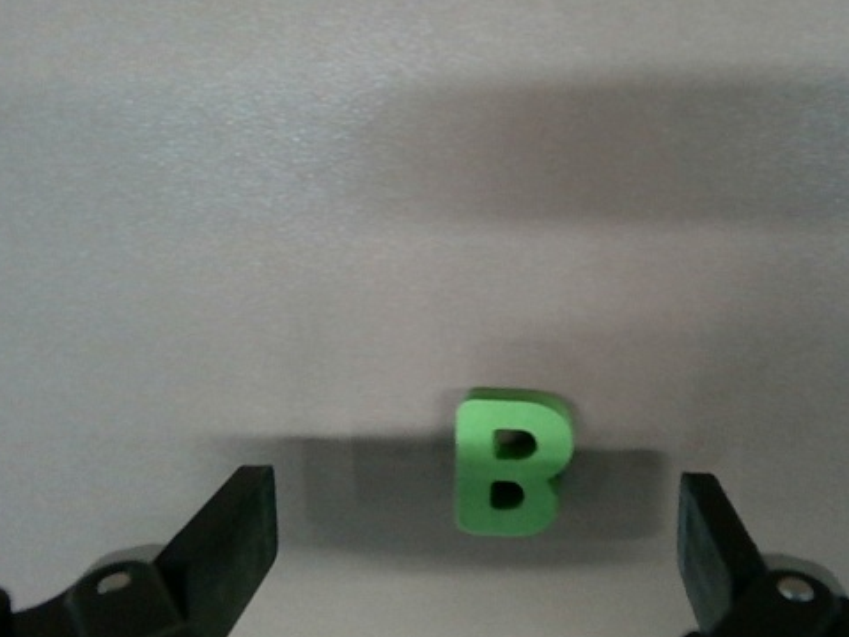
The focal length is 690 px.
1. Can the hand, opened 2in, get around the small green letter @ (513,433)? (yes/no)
yes
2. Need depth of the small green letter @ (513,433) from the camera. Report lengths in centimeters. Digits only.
15.2
